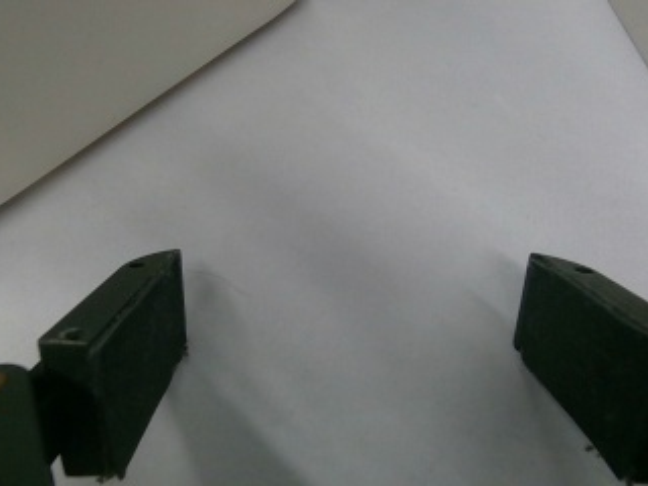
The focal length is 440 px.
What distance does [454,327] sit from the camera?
0.359ft

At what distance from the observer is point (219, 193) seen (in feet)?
0.412

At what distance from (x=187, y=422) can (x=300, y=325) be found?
34mm

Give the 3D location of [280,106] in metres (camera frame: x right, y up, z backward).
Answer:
(-0.014, 0.044, -0.142)

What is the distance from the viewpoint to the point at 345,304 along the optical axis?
0.111 m

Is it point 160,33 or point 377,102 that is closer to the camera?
point 160,33

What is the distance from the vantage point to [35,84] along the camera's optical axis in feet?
0.329

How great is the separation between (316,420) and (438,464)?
0.027m

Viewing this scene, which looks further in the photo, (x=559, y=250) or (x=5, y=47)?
(x=559, y=250)

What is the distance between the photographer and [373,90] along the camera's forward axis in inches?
5.74

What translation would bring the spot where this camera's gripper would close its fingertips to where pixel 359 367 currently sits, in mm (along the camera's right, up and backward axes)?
(4, -23, 8)

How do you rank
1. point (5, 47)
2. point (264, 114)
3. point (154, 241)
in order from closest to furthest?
point (5, 47) < point (154, 241) < point (264, 114)

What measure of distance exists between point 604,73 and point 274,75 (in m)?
0.111

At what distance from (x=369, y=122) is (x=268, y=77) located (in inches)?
1.51

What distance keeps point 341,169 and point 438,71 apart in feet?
0.175

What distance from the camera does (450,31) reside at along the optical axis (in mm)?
160

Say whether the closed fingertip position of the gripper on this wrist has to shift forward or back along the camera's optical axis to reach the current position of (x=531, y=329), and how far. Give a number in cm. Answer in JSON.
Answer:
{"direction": "back", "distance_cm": 2.5}

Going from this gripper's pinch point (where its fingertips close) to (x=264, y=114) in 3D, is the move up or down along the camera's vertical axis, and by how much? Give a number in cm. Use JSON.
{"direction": "up", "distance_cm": 4.8}

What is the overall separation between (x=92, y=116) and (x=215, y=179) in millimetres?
37

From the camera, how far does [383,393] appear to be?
0.333 feet

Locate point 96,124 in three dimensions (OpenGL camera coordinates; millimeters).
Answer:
(-64, 34, -121)

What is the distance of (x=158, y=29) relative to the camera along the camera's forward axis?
117mm

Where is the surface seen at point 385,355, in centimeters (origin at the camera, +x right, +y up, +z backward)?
(1.5, -2.7, -10.6)

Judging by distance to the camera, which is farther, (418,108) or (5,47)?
(418,108)

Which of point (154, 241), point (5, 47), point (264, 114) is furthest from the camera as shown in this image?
point (264, 114)

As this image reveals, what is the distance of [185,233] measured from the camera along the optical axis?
0.391ft

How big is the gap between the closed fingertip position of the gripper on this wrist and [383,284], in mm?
12
